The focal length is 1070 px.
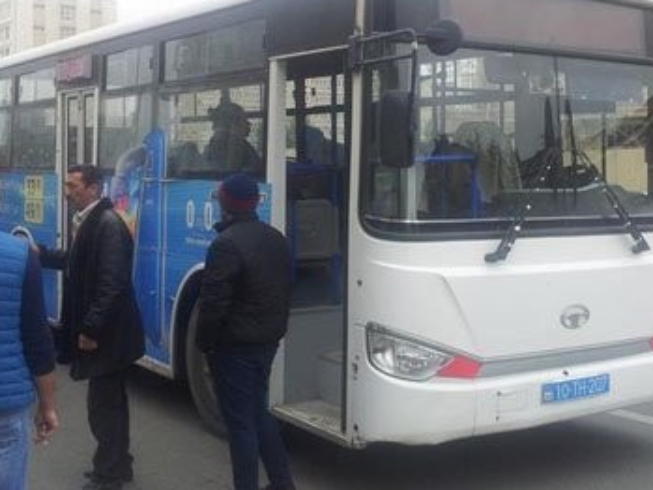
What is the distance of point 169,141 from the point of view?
7643mm

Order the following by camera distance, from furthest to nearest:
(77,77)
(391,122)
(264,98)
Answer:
(77,77)
(264,98)
(391,122)

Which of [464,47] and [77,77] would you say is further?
[77,77]

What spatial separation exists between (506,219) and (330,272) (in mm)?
1609

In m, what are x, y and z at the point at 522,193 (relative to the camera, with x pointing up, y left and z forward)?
(0.28, -1.07, 5.80)

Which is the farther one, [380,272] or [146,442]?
[146,442]

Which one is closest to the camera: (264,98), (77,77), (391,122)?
(391,122)

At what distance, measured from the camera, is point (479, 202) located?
5.65 m

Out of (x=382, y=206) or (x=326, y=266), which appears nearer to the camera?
(x=382, y=206)

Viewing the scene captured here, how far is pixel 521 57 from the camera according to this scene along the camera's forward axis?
5.79 m

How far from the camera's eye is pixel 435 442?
17.8 ft

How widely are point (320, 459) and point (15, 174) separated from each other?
5365 mm

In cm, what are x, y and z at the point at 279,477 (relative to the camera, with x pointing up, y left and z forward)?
(-124, 25, 574)

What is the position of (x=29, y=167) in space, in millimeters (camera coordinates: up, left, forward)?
(734, 2806, 10276)

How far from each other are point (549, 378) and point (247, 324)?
1.64 m

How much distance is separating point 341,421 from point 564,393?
47.7 inches

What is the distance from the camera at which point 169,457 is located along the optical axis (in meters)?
6.67

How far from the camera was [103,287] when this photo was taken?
5.70 m

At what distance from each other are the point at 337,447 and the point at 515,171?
2.24 m

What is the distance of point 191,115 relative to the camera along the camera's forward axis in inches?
292

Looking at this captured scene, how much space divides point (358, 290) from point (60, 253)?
2515 mm

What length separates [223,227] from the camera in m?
5.58

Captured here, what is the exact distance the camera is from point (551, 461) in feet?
21.2
